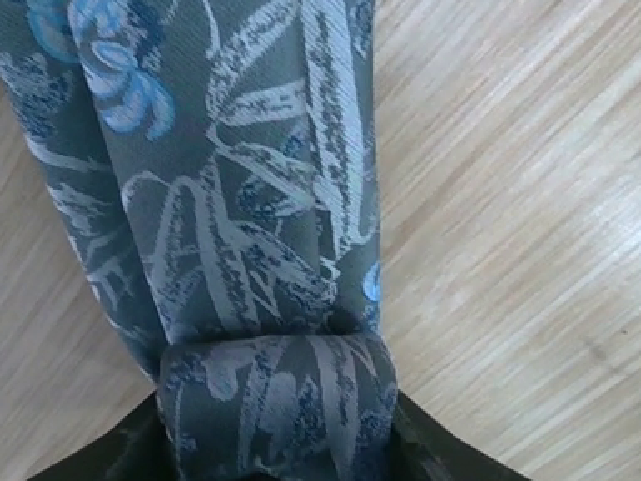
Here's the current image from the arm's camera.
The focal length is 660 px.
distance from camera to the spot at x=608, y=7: 11.3 cm.
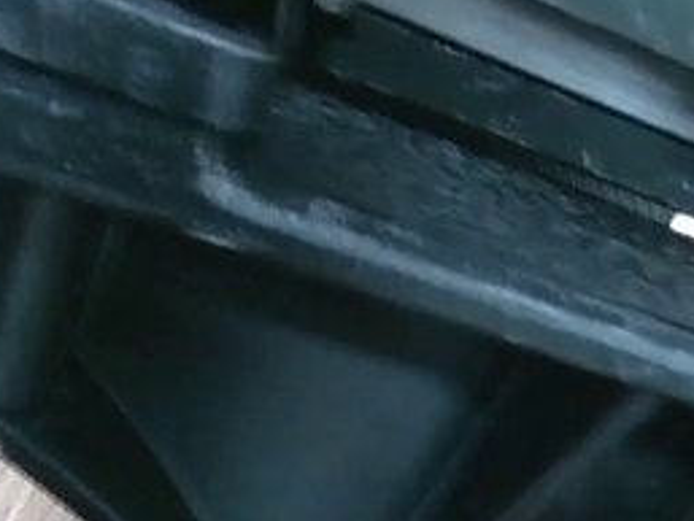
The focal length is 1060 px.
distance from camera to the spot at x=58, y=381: 7.2 cm.
